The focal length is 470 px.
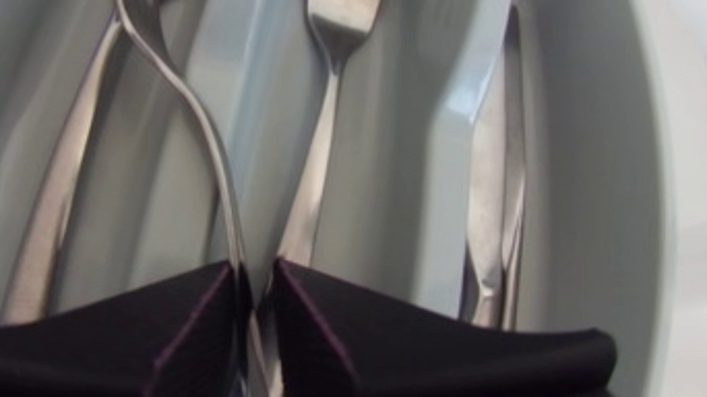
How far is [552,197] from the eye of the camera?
181mm

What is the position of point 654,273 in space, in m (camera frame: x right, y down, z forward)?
(0.100, 0.027, 0.130)

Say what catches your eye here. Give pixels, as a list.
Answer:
- steel spoon (58,201)
- slim steel fork (187,87)

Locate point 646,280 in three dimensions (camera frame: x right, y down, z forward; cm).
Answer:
(9.8, 2.9, 13.3)

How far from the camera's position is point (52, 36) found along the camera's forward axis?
120 millimetres

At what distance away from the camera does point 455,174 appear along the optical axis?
122 mm

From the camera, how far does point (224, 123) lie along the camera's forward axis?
0.092m

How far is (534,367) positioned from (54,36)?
0.152 metres

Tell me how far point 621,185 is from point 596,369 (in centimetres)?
12.7

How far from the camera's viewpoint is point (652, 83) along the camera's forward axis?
14.5 centimetres

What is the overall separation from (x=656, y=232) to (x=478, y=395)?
12.7 cm

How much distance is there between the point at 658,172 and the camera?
140 mm

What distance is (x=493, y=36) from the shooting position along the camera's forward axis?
0.123 meters

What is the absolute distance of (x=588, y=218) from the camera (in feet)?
0.540
